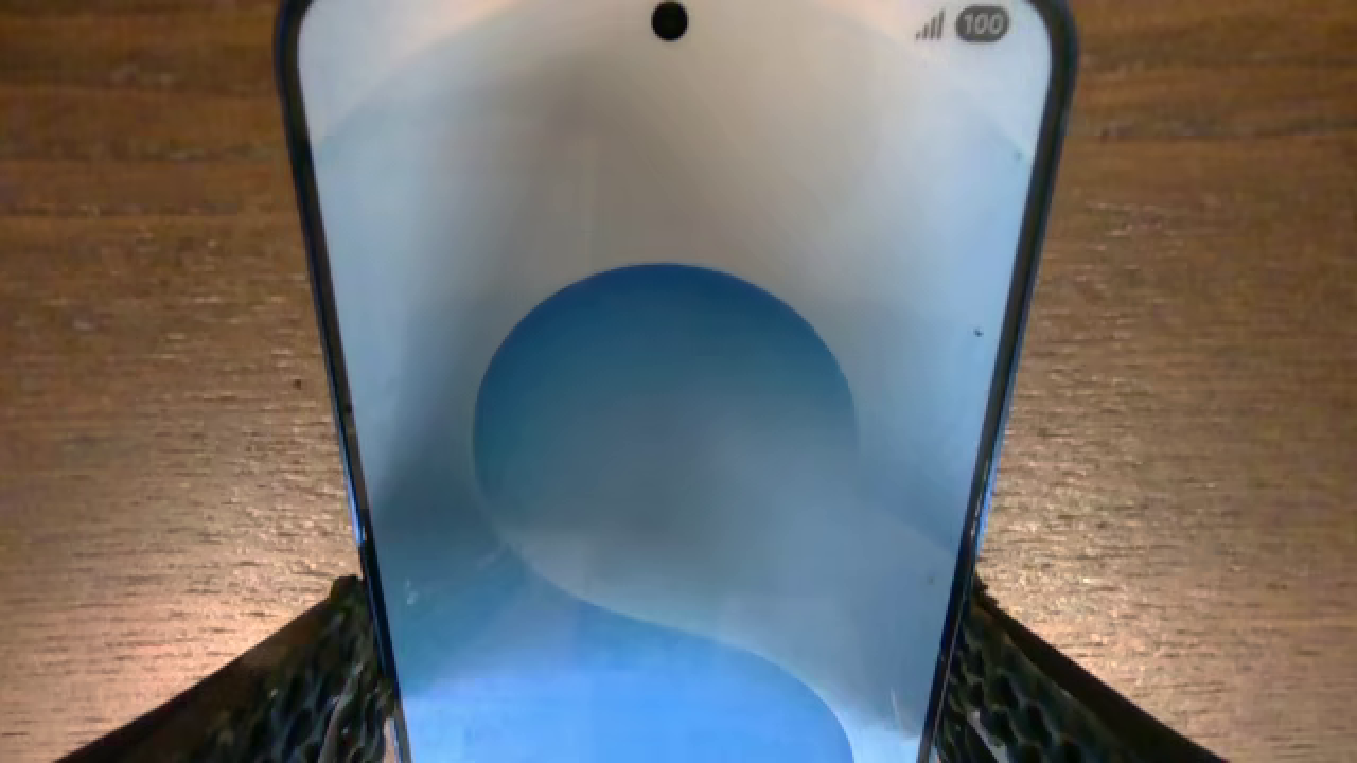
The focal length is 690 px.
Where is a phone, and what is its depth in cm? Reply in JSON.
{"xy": [675, 210], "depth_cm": 6.7}
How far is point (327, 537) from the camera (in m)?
0.095
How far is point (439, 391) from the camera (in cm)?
7.4
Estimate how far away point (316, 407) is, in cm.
8.8
